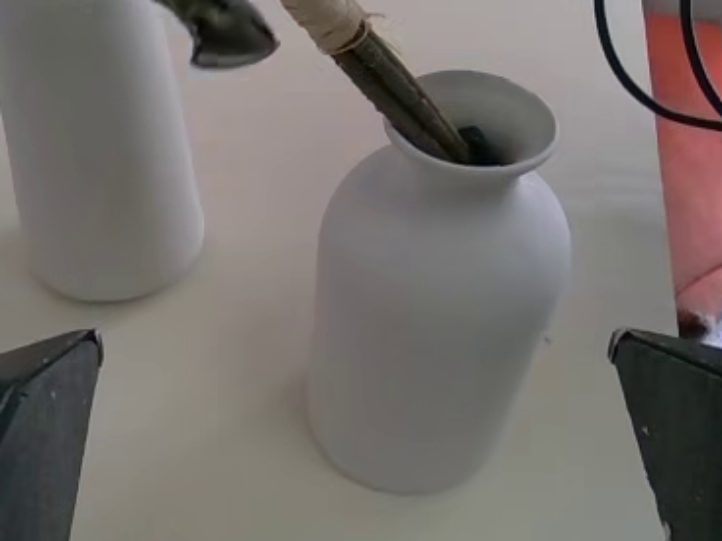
how far away is the spot at pixel (256, 447) from the camera in this shot
About 11.4 inches.

How far away from the viewer does the spot at pixel (450, 269) sit?
About 8.8 inches.

camera to the spot at pixel (2, 73) distance pls
About 10.6 inches.

Which is nearer to the camera, would you say: the spot at pixel (57, 322) or the spot at pixel (464, 402)?
The spot at pixel (464, 402).

depth of the spot at pixel (352, 447)
About 10.7 inches.

Next, the distance between the spot at pixel (544, 285) and the spot at pixel (464, 402).
About 1.9 inches.

the depth at the spot at pixel (544, 285)?
About 9.2 inches.

